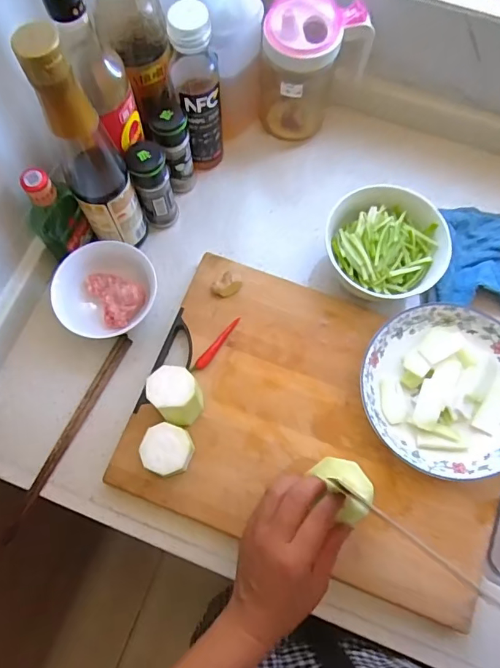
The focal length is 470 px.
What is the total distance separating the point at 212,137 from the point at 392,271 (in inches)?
10.05

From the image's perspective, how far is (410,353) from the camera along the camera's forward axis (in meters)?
0.485

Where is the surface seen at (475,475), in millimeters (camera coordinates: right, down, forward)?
(212, 134, 441)

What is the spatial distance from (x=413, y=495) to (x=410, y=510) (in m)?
0.015

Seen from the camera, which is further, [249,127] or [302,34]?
[249,127]

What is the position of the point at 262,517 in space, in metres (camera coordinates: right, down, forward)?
(0.010, 0.150, 0.376)

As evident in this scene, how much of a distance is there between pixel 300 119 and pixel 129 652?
1261mm

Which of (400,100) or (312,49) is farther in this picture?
(400,100)

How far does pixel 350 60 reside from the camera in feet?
1.805

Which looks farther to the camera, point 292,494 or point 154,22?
point 154,22

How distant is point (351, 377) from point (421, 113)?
34.2 centimetres

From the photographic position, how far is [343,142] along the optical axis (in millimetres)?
616

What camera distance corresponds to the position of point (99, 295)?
518mm

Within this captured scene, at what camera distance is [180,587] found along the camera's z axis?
1163 millimetres

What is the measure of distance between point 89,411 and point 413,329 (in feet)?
1.179

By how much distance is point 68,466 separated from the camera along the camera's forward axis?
1.576ft

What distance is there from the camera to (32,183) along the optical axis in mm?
442

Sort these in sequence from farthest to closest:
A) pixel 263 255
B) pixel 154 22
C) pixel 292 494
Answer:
pixel 263 255, pixel 154 22, pixel 292 494

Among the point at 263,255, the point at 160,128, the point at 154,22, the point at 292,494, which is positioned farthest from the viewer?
the point at 263,255

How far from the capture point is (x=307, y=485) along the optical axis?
37.5 cm

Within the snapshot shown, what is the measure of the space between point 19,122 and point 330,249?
0.326 metres

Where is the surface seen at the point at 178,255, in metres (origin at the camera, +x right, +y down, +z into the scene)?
(-0.089, -0.096, 0.576)

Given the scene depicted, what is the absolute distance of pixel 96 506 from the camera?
0.468m
